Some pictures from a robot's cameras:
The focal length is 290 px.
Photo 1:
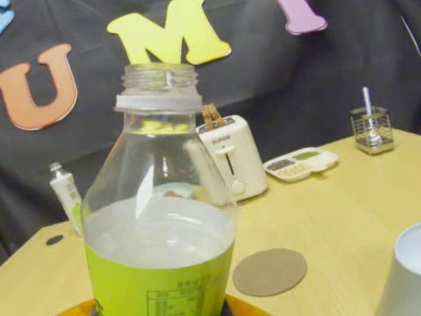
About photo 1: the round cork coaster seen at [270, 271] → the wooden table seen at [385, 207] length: 21.5 centimetres
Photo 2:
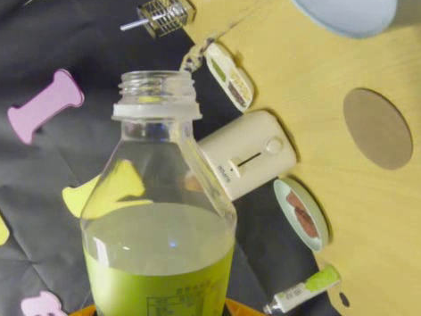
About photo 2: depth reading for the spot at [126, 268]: 8.6 centimetres
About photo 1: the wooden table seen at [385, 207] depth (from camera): 36.9 centimetres
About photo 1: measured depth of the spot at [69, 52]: 80.1 centimetres
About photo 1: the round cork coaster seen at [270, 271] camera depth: 31.4 centimetres
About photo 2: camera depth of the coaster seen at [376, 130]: 29.9 centimetres
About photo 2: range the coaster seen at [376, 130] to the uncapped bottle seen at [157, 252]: 31.3 centimetres
